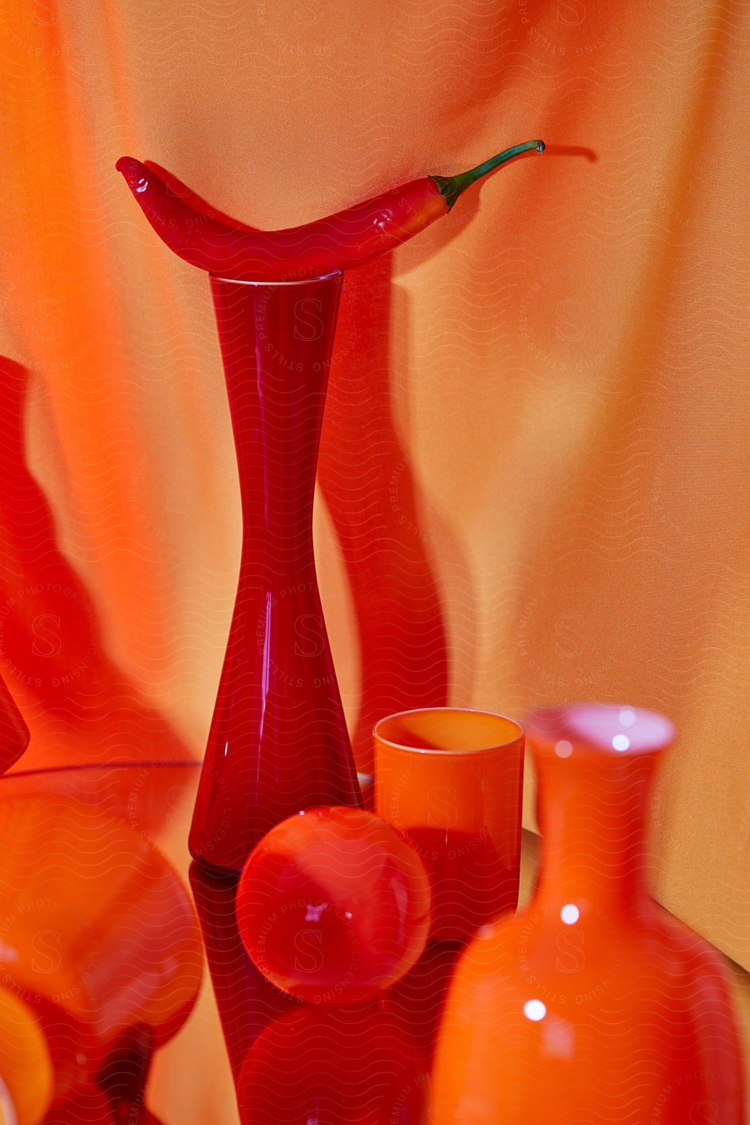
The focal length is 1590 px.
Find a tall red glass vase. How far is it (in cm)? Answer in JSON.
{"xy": [275, 579], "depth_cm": 69.8}
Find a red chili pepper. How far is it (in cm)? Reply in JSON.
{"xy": [306, 239], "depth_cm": 68.0}
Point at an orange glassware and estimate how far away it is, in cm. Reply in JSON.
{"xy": [455, 807], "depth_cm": 62.2}
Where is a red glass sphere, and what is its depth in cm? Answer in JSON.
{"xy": [334, 905], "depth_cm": 58.3}
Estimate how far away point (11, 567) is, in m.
0.80
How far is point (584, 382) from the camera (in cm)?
72.7
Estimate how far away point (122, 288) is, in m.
0.78
